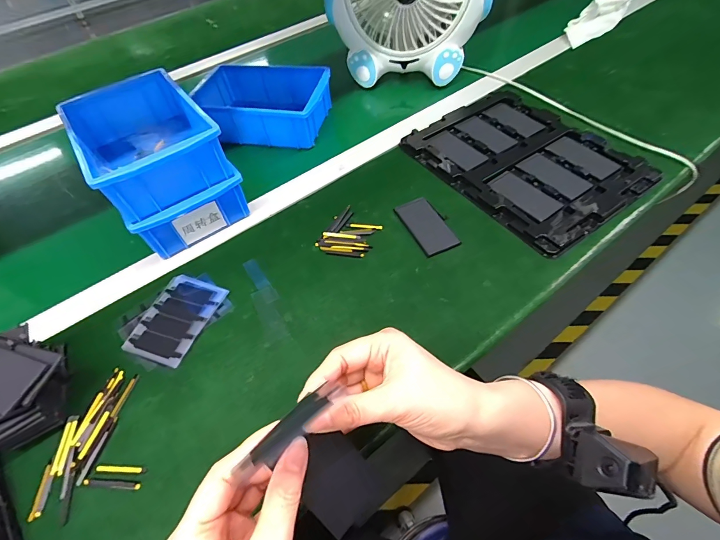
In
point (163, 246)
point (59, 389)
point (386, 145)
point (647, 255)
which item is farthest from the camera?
point (386, 145)

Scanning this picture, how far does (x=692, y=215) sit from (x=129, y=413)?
520mm

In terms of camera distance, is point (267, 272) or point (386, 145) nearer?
point (267, 272)

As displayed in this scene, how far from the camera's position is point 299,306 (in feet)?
1.28

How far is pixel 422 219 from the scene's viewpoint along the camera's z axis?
45.0 centimetres

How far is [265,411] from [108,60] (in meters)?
0.88

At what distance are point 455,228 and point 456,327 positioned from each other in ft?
0.44

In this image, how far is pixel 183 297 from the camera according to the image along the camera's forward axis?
401 millimetres

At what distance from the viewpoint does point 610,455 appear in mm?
213

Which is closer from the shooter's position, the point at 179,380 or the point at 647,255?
the point at 647,255

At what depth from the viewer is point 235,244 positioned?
0.46 meters

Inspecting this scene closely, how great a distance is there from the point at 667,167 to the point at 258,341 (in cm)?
60.7

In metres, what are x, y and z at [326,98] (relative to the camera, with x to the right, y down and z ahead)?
(-0.056, -0.285, 0.596)

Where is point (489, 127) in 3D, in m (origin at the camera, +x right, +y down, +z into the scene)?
(0.209, -0.229, 0.576)

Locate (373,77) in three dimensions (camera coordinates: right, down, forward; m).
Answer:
(0.025, -0.349, 0.649)

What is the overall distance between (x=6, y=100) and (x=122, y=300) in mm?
673

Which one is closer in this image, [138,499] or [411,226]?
[138,499]

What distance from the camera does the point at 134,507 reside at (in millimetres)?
287

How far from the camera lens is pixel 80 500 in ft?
0.96

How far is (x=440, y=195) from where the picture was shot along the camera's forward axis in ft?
1.57

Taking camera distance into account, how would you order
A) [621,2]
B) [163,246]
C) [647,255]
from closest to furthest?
[647,255] → [163,246] → [621,2]

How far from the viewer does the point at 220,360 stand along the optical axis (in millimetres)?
358

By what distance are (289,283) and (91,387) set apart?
0.21m
